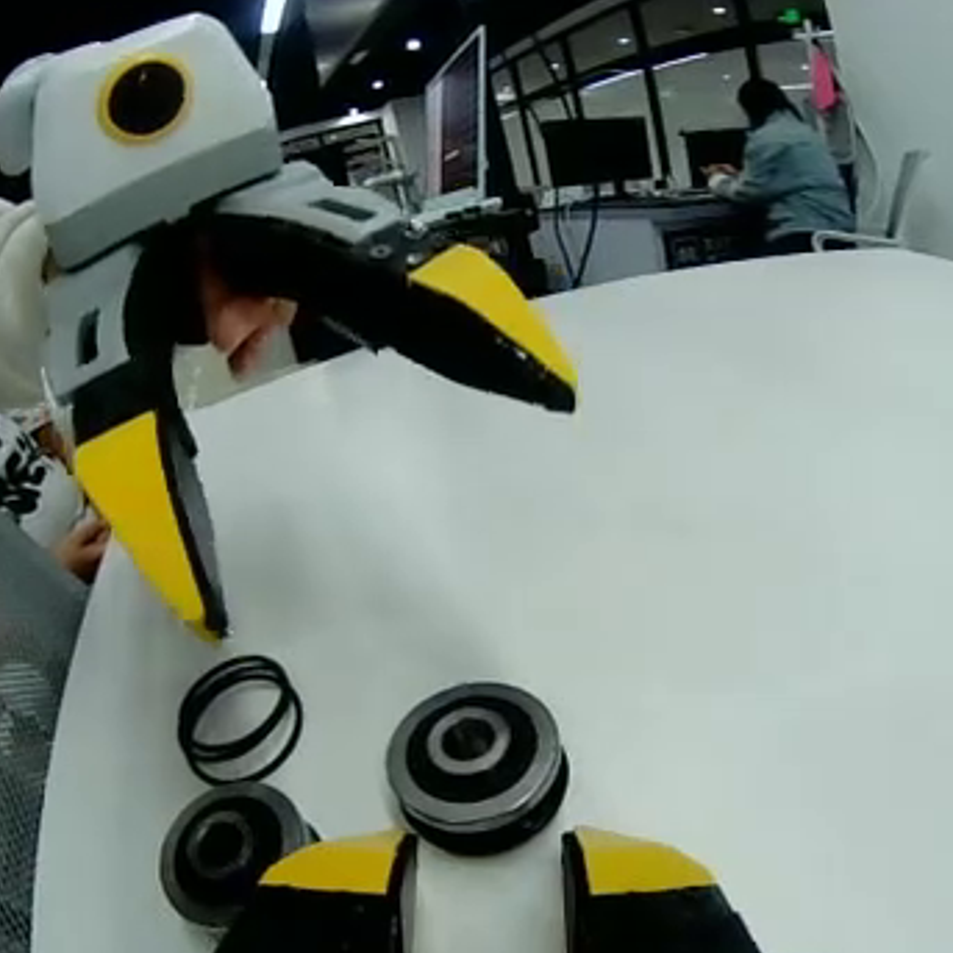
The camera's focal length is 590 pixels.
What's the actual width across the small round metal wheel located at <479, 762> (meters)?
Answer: 0.040 m.
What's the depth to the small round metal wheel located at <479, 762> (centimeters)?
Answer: 12.6 cm.
